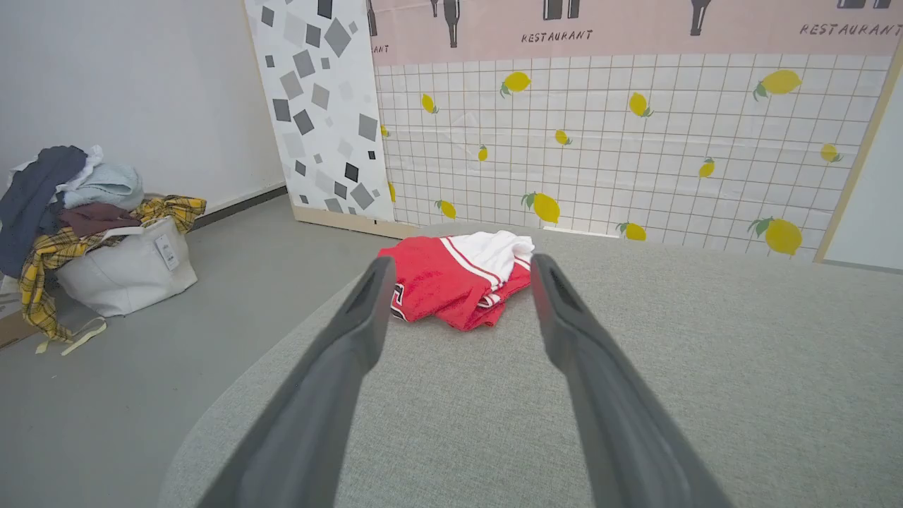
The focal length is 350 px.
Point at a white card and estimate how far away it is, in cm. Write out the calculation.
Pixel: (164, 248)
Endpoints: (159, 237), (174, 268)
Size in the image = sqrt((174 - 159)**2 + (268 - 237)**2) = 34 px
Real size ~ 11.4 cm
Distance from the camera = focal length * real size / size in the image = 350 * 11.4 / 34 = 117.4 cm
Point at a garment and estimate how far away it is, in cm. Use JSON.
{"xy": [459, 272], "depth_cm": 37.6}
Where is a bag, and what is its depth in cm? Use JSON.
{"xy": [127, 276], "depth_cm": 105.1}
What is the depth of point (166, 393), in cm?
80.8
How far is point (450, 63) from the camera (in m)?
1.004
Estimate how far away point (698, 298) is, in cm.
36.3
